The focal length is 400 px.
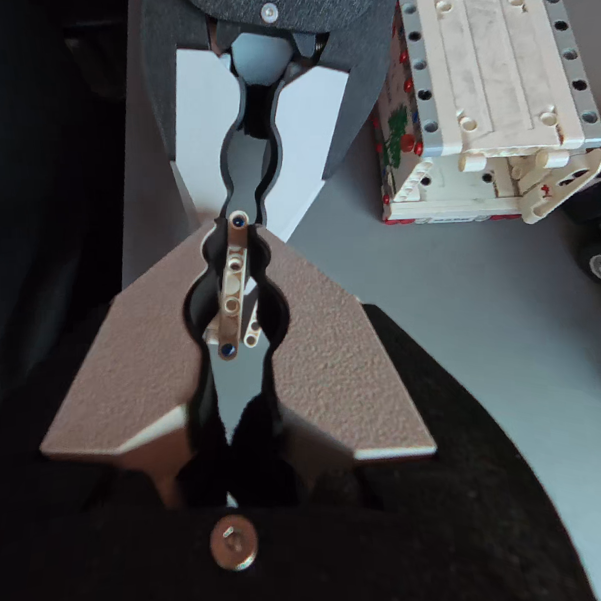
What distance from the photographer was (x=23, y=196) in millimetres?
226

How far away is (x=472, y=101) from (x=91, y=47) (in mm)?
365

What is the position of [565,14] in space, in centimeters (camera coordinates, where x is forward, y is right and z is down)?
(18.9, 11.6, -13.0)

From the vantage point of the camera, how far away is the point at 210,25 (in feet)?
0.443

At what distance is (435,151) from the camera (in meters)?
0.174

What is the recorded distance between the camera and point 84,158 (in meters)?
0.256

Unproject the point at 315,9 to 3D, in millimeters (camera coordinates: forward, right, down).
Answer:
(131, 4, -101)

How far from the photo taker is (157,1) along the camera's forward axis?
4.90 inches

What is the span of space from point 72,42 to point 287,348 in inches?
15.28

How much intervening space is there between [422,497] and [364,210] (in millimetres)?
189

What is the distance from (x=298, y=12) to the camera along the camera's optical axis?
13.0cm

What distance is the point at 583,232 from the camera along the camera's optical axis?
0.792ft

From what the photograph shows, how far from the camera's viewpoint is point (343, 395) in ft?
0.251

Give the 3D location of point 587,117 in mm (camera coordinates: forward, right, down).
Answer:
(182, 118, -78)

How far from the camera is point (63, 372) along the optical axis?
0.073 metres
